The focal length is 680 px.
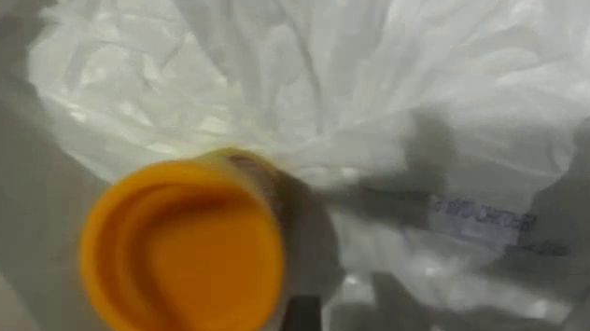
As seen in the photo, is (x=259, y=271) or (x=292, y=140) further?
(x=292, y=140)

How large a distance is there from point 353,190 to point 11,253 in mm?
100

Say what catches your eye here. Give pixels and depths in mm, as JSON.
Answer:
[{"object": "plastic bag", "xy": [375, 27], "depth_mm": 204}, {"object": "orange-lidded Play-Doh cup", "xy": [197, 275], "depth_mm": 176}]

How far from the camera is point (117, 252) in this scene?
0.586 ft

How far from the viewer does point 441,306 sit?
216mm

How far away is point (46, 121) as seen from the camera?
220 mm

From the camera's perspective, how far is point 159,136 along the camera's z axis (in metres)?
0.217

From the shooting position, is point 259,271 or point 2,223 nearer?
point 259,271

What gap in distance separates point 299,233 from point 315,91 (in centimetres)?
4.6

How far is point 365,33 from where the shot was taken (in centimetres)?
20.5

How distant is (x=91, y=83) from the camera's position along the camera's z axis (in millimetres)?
217

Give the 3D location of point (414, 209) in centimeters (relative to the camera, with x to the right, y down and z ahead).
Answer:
(3.8, 1.4, 21.1)

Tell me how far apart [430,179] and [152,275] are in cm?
8.7

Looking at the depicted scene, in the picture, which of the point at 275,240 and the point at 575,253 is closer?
the point at 275,240

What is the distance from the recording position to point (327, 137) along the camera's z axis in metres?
0.211

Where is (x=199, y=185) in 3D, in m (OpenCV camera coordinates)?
(-0.023, 0.005, 0.169)

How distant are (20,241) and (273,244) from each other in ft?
0.268

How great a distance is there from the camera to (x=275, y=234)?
17.2 cm
